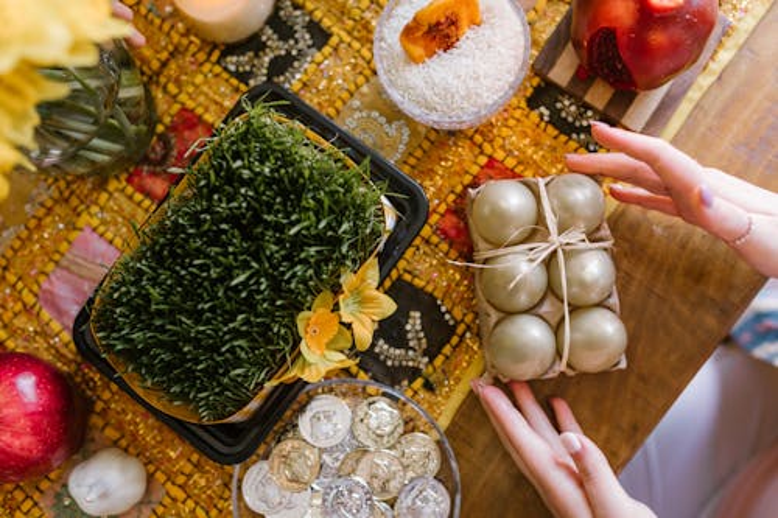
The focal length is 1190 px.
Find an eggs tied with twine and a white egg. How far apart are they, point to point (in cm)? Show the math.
Eggs tied with twine: at (545, 277), depth ≈ 85.2 cm
White egg: at (593, 339), depth ≈ 84.3 cm
Gap across the image ≈ 5.5 cm
Depth gap = 85.2 - 84.3 = 0.9 cm
Straight-line distance = sqrt(gap across the image^2 + depth gap^2) = sqrt(5.5^2 + 0.9^2) = 5.6 cm
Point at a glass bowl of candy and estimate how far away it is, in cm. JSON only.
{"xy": [352, 458], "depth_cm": 84.4}
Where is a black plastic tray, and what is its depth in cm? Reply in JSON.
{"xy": [285, 394], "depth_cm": 81.2}
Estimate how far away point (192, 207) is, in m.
0.725
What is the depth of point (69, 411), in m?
0.854
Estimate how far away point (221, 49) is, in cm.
91.7
